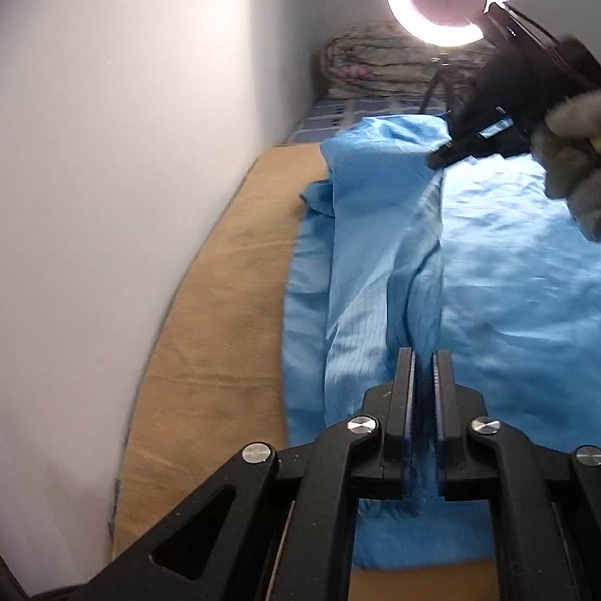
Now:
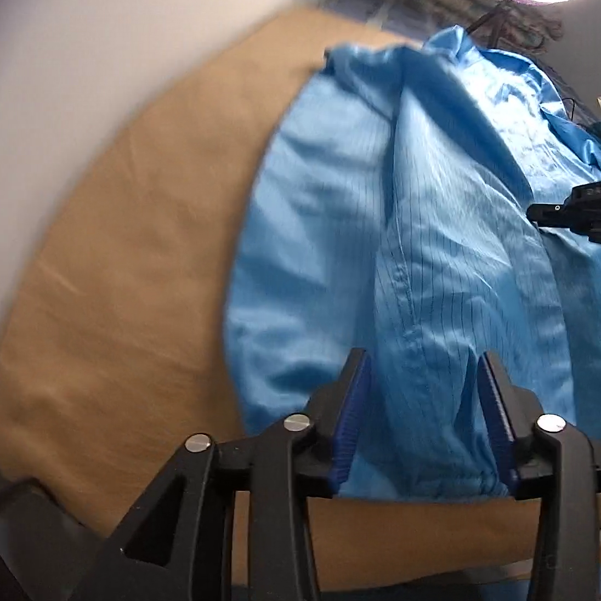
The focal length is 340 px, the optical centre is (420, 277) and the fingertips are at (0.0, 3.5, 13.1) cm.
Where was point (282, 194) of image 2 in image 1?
[306, 348]
